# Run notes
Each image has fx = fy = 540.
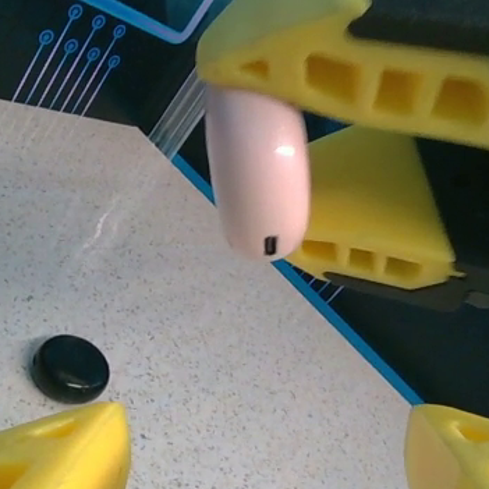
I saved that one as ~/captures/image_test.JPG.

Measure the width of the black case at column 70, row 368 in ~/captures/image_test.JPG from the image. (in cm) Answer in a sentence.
The span of the black case at column 70, row 368 in ~/captures/image_test.JPG from edge to edge is 4.9 cm.
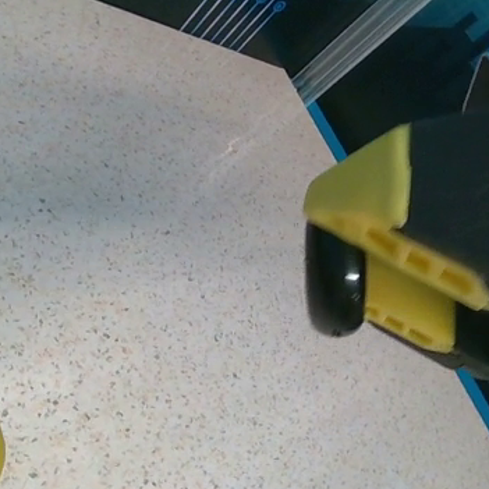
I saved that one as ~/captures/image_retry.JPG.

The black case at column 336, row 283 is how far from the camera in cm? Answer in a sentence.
In camera coordinates, the black case at column 336, row 283 has a depth of 16.9 cm.
